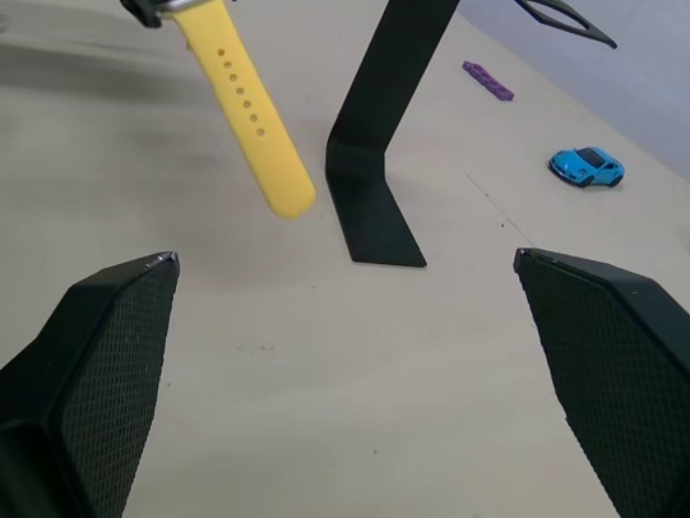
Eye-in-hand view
[INFO] longest extent of the yellow strap near (208, 26): 10.2 centimeters
[INFO] depth of the yellow strap near (208, 26): 21.9 centimeters
[INFO] the yellow strap near (208, 26) - width: 2.0 centimeters
